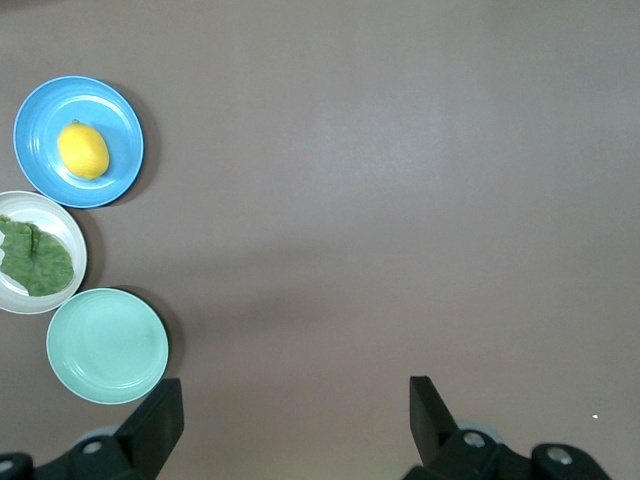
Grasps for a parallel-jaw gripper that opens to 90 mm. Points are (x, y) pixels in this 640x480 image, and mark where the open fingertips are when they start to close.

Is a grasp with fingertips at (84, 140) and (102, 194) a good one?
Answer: No

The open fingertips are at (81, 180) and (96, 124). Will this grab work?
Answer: Yes

